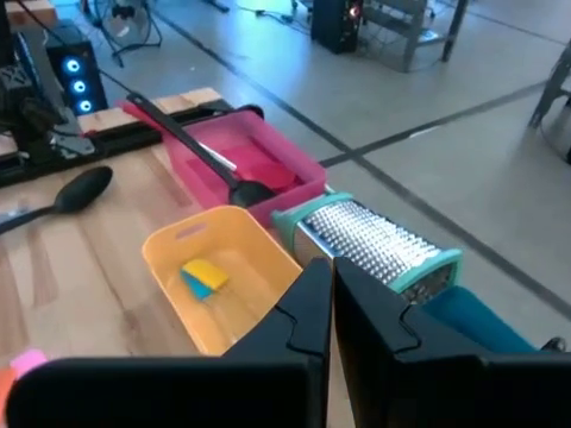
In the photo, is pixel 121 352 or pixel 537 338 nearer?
pixel 121 352

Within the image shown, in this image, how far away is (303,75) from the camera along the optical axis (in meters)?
3.205

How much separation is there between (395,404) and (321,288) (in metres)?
0.029

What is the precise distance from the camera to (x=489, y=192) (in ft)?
7.047

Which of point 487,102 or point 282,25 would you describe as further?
point 282,25

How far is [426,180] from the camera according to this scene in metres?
2.209

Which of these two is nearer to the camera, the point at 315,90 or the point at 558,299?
the point at 558,299

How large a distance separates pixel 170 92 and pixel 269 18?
80.29 inches

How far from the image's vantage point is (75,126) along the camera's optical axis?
29.84 inches

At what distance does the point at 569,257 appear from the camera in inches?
70.62

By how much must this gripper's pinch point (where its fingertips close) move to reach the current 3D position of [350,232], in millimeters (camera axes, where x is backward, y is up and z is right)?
(-375, -5, 66)

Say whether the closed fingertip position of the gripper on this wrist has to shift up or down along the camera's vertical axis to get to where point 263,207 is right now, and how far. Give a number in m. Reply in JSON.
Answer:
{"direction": "up", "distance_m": 0.028}

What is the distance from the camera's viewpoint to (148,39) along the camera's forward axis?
3.415m

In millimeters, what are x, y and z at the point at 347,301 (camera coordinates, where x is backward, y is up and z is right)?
(-86, -19, 14)

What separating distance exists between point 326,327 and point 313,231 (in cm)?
43.9

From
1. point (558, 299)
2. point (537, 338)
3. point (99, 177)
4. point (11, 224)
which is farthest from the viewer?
point (558, 299)

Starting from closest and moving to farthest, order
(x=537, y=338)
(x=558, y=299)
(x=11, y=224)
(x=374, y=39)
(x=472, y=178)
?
(x=11, y=224) → (x=537, y=338) → (x=558, y=299) → (x=472, y=178) → (x=374, y=39)

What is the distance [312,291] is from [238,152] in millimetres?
707

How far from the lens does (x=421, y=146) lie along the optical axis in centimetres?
247.1

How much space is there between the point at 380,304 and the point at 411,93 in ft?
10.799

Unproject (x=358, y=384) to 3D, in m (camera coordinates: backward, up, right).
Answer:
(-0.082, -0.036, 0.016)

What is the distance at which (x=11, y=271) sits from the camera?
0.538 metres

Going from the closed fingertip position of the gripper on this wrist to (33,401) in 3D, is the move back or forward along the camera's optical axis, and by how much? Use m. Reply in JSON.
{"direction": "back", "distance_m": 0.073}

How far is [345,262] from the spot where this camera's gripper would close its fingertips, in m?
0.008

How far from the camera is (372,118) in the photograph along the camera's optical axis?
2712 millimetres

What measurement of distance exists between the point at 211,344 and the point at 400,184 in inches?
73.61

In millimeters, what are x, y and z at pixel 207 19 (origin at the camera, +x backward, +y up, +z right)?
(-4142, 2069, -826)
